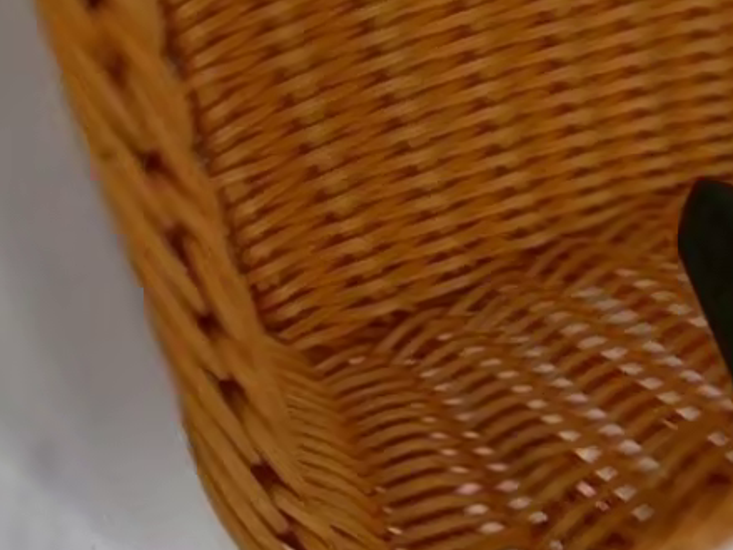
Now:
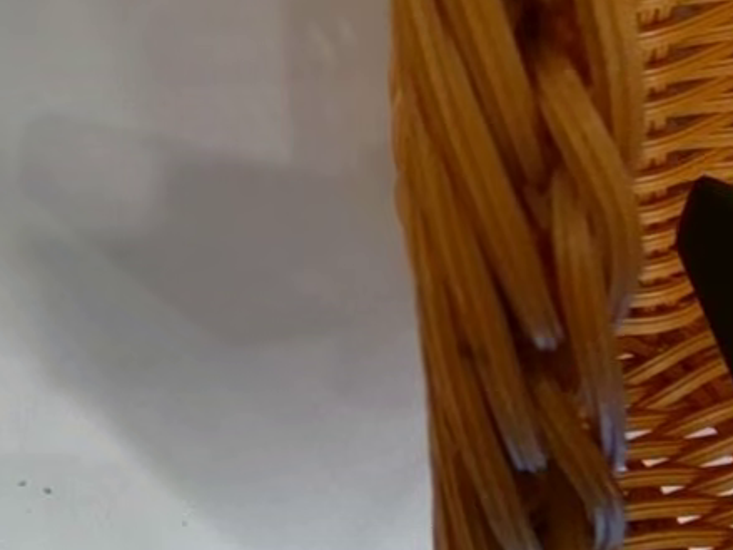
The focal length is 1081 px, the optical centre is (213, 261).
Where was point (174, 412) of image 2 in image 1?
[66, 447]
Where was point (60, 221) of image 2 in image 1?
out of view
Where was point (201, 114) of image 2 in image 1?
[40, 215]
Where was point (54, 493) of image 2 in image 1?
out of view
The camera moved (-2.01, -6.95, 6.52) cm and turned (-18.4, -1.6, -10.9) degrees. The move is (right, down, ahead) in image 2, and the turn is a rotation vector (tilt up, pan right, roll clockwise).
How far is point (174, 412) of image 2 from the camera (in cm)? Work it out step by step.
Match in image 1: (66, 447)
Lens distortion: small
Without the rotation = (66, 447) rotated by (18.4, 1.6, 10.9) degrees = (97, 70)
Shift in y = 70 - 412 = -342 px
Pixels from centre = 70 - 261 = -191 px
Depth = (focal length × move down - pixels from centre × move ahead) / shift = (1081 × (-6.95) - (-191) × 6.52) / (-342) = (-7512.95 - (-1245.32)) / (-342) = -6267.63 / (-342) = 18.3 cm
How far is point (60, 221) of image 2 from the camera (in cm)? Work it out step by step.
Match in image 1: out of view, so can't triangulate
Depth by eye ≈ 16.1 cm
